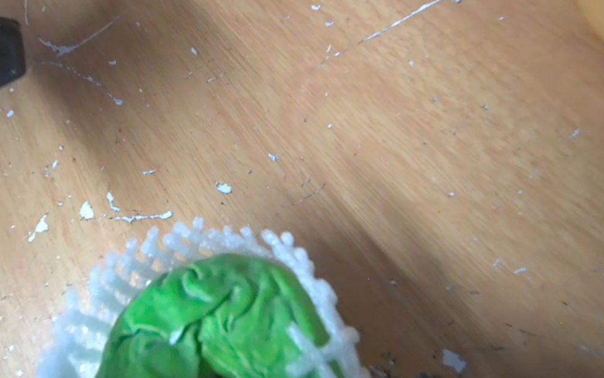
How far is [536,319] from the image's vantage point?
0.507ft

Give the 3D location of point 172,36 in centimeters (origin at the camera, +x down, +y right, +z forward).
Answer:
(-7.6, -6.9, 20.5)

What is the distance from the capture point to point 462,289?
0.521 ft

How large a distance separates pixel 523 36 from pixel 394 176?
76 millimetres

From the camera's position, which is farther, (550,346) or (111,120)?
(111,120)

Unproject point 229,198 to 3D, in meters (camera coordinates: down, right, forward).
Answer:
(0.004, -0.033, 0.176)

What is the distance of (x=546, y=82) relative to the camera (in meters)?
0.18

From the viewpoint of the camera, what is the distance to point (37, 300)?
0.17 m

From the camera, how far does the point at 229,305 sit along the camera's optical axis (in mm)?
96

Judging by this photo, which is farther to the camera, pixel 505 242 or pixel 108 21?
pixel 108 21

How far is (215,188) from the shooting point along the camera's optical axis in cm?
17.8

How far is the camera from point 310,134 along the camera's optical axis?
0.594 ft

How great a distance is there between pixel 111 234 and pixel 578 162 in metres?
0.19

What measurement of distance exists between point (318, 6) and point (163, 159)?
10.2cm

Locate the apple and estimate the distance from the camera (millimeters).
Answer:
[196, 344], 92 millimeters

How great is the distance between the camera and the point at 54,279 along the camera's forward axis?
17.2 cm

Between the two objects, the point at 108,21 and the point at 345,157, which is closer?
the point at 345,157

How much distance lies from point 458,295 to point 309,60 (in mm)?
109
